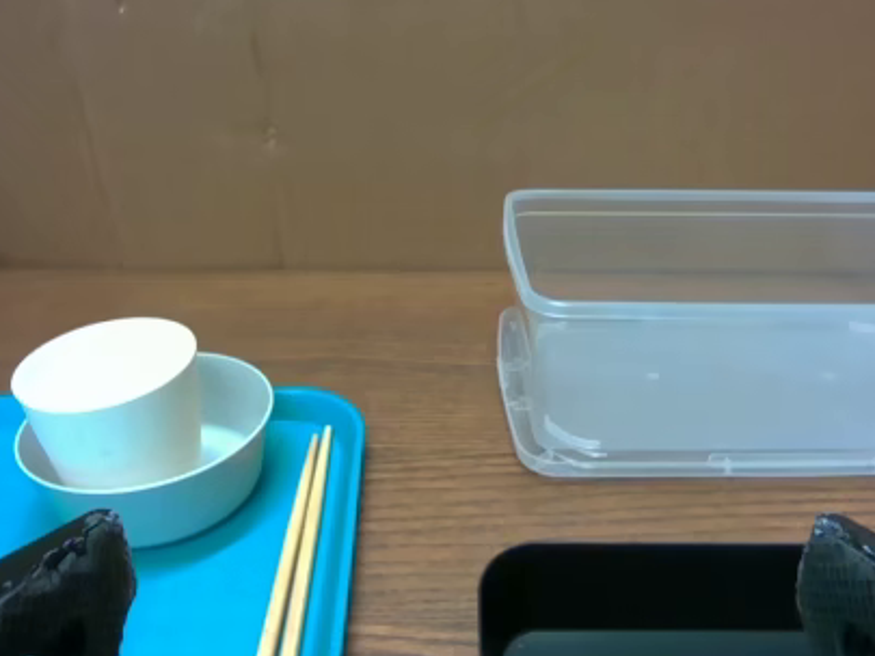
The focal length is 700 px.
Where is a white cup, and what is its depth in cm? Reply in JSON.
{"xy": [106, 383], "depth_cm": 31.4}
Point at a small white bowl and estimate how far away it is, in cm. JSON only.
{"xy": [173, 508], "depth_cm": 32.1}
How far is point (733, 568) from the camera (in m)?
0.276
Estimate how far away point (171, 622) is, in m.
0.296
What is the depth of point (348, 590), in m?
0.299
